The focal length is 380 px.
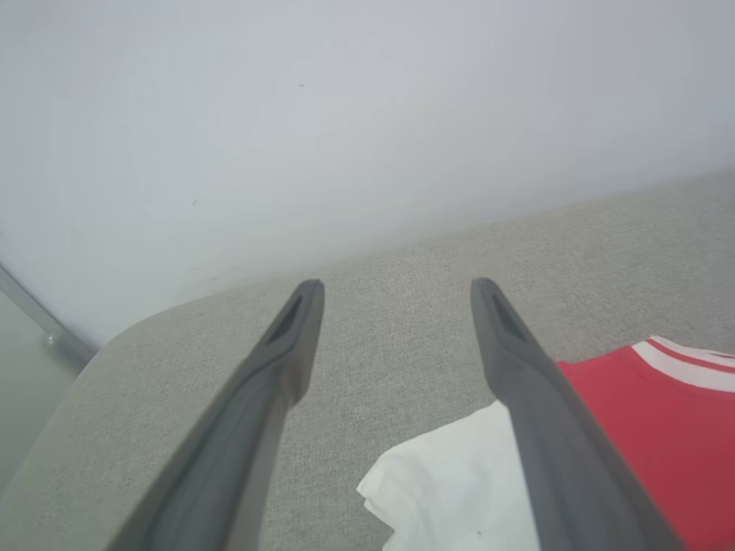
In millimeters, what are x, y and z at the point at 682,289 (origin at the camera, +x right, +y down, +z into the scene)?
(247, 12, 265)

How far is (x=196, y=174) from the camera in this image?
561mm

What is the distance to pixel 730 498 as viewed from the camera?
16.1 cm

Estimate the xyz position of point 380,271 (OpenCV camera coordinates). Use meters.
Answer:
(0.014, -0.005, 0.402)

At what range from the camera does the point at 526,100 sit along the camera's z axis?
1.649 ft

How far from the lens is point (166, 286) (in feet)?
2.236

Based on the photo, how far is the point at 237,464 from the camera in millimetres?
65

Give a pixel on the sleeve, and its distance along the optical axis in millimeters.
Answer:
[452,482], 214 millimeters

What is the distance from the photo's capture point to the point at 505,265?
350mm

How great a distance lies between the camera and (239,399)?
2.87 inches

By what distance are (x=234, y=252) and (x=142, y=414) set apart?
0.347m

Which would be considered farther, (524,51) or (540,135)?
(540,135)

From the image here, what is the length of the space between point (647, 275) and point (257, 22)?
0.500 metres

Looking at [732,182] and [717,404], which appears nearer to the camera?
[717,404]

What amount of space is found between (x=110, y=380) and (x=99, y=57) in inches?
15.01

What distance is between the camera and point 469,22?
447 millimetres

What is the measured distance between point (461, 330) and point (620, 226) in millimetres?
208

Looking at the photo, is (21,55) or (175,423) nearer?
(175,423)
